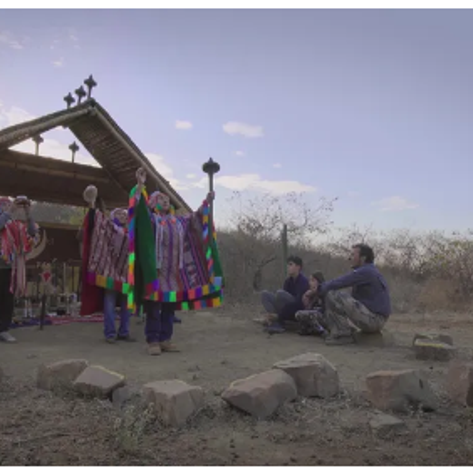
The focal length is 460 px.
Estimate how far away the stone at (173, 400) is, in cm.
265.0
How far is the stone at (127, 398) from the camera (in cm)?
302.1
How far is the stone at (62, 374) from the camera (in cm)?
333.4
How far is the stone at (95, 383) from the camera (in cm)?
309.3
